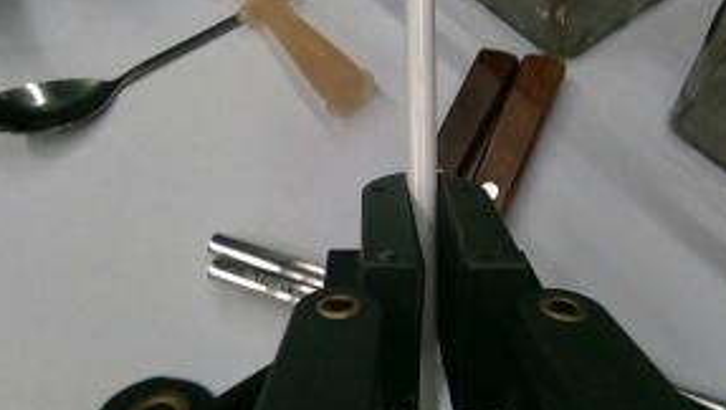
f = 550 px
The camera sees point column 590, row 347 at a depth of 62 mm.
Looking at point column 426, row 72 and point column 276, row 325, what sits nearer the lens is point column 426, row 72.
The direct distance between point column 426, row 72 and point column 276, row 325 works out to 107 mm.
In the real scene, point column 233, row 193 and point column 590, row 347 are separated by 158 mm, point to point.
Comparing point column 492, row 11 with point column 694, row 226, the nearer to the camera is point column 694, row 226.
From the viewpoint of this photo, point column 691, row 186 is 175 mm away.
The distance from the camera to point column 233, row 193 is 201 mm.
